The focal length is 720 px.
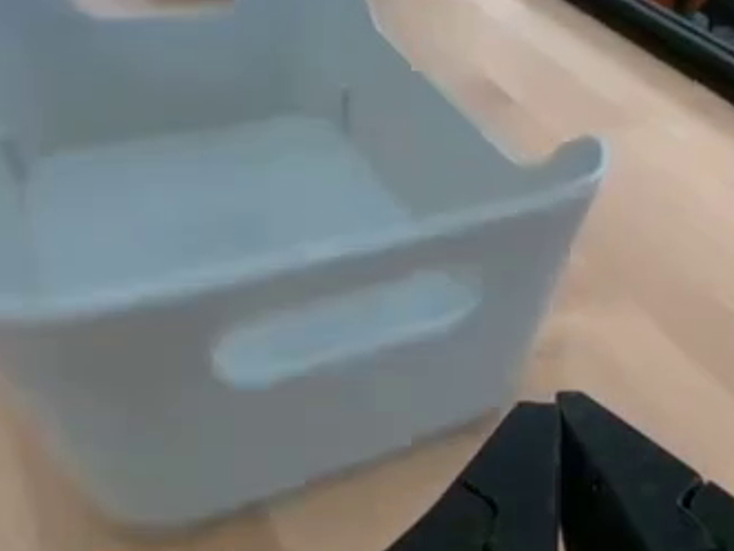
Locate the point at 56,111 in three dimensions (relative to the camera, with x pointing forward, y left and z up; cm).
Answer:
(27.6, 10.8, 5.8)

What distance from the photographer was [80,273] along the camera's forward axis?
0.805 feet

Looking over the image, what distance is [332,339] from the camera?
226 millimetres

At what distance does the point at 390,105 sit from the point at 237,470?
5.97 inches

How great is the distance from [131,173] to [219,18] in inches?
2.59

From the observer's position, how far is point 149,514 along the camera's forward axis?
165 millimetres

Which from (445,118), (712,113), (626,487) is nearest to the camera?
(626,487)

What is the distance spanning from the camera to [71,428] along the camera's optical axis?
13.7 centimetres

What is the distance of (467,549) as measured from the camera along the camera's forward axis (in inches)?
2.36

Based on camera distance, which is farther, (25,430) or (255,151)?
(255,151)

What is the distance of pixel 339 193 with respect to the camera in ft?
0.919

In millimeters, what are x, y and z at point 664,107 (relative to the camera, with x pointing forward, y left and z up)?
(354, -154, 88)

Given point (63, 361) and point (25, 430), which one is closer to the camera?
point (63, 361)

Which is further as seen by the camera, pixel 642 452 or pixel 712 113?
pixel 712 113

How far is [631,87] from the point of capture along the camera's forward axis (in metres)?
0.370

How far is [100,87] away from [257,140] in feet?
0.192

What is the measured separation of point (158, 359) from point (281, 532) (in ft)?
0.237

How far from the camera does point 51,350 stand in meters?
0.118

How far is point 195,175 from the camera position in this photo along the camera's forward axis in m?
0.284

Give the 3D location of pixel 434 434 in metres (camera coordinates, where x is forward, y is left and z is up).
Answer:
(0.192, -0.019, -0.043)

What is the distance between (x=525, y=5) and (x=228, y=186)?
0.268 metres

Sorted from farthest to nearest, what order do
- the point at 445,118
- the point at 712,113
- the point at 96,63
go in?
1. the point at 712,113
2. the point at 96,63
3. the point at 445,118
